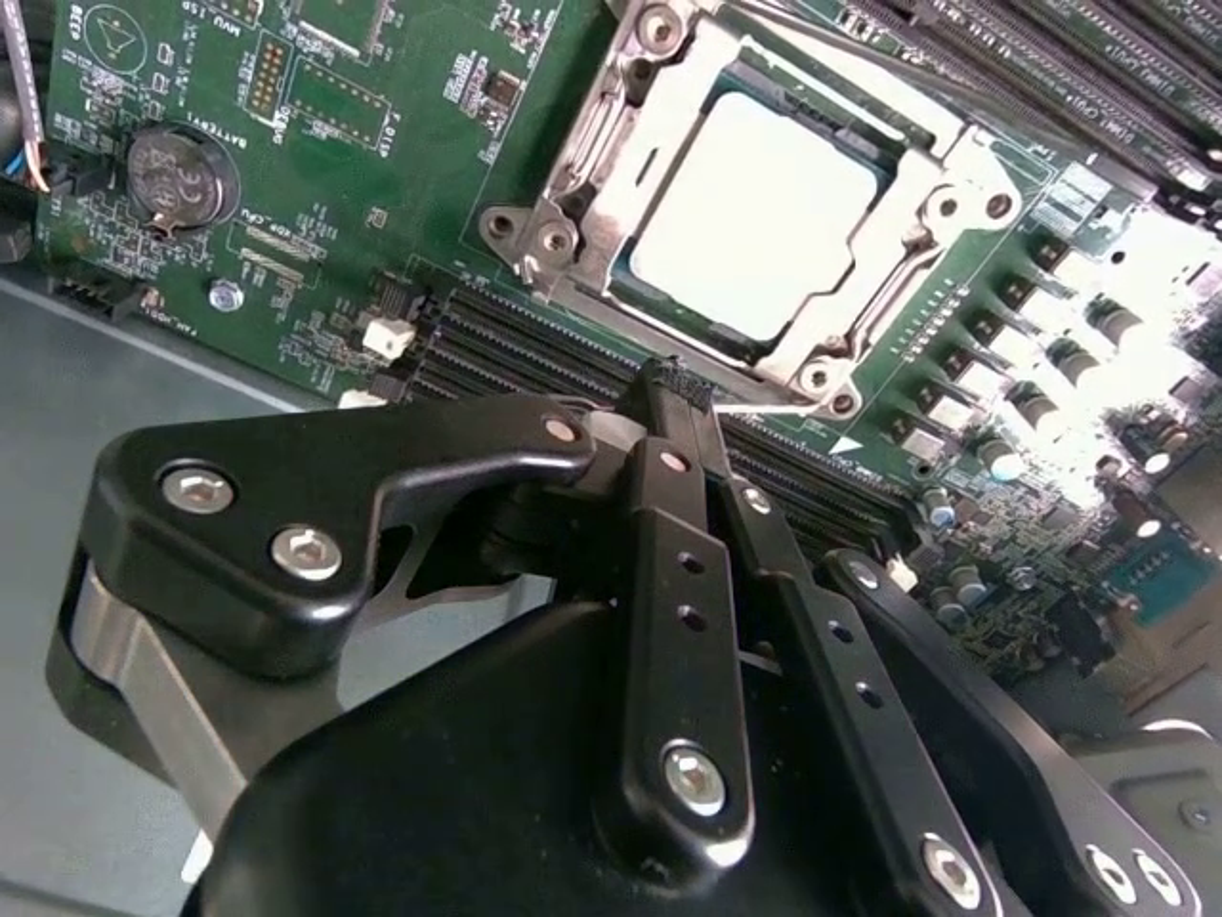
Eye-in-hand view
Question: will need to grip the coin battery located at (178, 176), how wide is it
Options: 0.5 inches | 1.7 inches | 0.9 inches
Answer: 0.9 inches

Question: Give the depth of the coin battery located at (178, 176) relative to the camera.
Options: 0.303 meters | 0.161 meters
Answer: 0.161 meters

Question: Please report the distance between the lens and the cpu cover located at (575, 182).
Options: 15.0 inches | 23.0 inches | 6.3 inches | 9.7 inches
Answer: 6.3 inches

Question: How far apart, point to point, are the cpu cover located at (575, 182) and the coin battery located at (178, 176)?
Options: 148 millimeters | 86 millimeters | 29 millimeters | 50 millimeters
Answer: 86 millimeters

